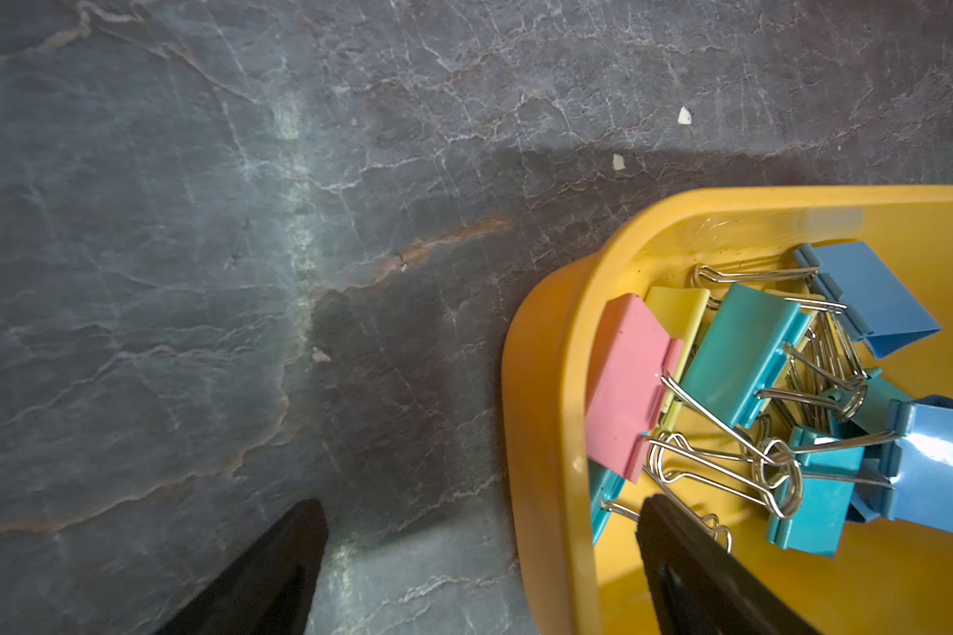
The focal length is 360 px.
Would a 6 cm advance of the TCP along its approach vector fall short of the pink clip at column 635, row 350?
no
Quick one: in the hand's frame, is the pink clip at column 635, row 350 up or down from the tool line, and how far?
2.0 cm up
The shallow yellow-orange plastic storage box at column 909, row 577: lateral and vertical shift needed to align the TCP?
19.5 cm right / 9.0 cm down
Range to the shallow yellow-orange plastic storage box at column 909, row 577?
16.5 cm
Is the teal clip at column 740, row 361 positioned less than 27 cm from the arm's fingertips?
yes
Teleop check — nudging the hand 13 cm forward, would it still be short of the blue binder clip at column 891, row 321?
no
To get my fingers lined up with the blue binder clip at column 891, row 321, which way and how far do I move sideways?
17.9 cm right
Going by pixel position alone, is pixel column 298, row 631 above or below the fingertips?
below
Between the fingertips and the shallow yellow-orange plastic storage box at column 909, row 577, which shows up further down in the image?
the shallow yellow-orange plastic storage box at column 909, row 577
